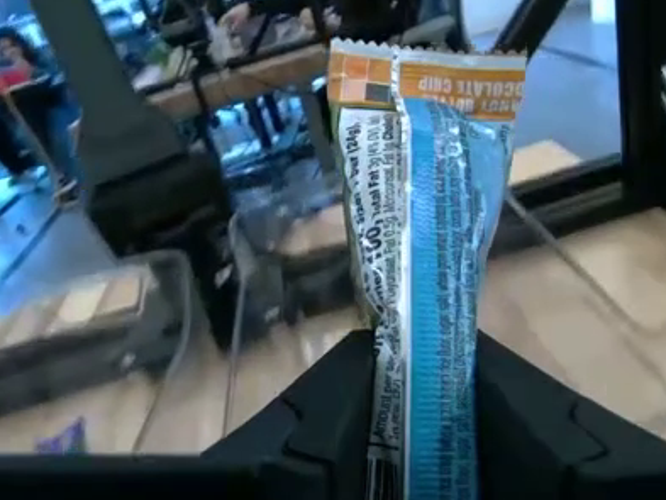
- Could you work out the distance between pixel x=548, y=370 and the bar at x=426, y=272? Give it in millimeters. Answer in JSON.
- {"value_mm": 252}
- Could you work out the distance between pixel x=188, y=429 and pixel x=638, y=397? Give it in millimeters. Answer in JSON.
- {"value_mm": 263}
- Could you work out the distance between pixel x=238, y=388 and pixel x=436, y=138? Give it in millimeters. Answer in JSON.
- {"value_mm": 313}
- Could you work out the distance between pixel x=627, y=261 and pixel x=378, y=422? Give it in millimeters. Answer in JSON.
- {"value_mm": 343}
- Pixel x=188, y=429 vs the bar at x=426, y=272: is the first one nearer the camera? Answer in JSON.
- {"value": false}
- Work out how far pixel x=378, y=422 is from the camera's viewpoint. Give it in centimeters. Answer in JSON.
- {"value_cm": 8.2}
